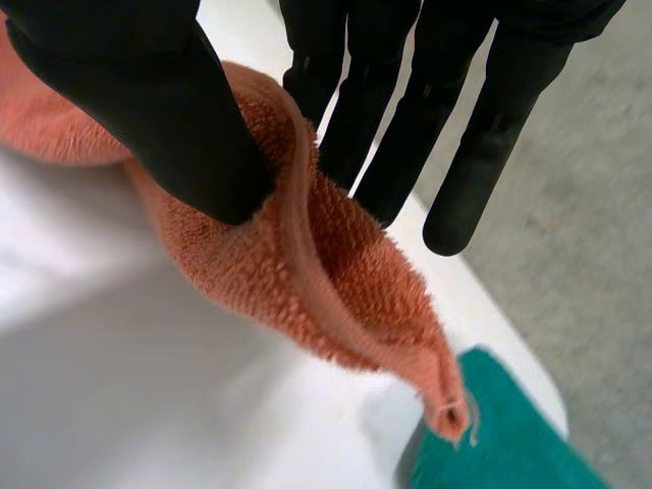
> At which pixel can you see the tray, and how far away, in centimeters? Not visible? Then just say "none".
none
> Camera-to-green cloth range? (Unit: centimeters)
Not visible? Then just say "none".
It's 30.1 centimetres away.
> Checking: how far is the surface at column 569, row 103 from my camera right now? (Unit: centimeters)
Looks like 48.5 centimetres.
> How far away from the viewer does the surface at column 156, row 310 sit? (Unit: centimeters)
Looks like 20.5 centimetres.
